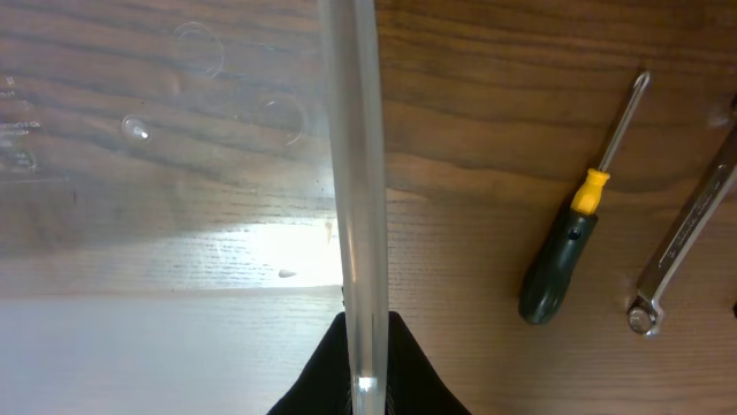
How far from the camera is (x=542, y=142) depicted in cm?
19.4

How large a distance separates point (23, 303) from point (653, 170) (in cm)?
36.8

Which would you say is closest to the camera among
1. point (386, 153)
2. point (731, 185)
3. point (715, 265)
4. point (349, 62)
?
point (349, 62)

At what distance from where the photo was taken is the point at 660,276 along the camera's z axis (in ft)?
0.74

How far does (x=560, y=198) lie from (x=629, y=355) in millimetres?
156

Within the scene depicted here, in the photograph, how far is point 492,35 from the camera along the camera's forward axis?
17.0 cm

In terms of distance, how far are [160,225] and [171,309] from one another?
2.30 inches

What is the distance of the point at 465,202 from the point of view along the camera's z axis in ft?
0.68

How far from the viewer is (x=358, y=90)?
0.579 ft

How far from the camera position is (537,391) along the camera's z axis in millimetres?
283

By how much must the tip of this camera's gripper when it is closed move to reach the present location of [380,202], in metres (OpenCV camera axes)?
(0.009, -0.037, 0.107)

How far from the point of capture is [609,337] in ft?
0.86

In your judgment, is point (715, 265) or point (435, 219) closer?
point (435, 219)

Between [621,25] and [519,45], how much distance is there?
48 mm

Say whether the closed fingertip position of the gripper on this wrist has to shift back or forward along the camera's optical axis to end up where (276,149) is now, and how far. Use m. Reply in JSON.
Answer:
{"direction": "forward", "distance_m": 0.091}

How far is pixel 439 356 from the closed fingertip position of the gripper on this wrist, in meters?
0.19

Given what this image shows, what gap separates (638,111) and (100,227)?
28.8 cm

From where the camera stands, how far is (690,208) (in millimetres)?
218

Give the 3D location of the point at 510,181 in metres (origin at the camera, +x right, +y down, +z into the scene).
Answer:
(0.079, -0.013, 0.203)

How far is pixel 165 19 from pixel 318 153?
87 millimetres

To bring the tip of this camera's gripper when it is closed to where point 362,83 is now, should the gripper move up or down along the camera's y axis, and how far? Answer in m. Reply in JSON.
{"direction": "up", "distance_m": 0.092}

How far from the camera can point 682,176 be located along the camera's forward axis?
0.687ft

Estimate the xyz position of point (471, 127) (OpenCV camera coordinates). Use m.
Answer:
(0.054, -0.039, 0.188)

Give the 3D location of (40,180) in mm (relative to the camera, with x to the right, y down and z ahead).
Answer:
(-161, -13, 184)

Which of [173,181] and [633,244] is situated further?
[633,244]

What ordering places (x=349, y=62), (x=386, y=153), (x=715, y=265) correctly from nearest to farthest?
(x=349, y=62)
(x=386, y=153)
(x=715, y=265)
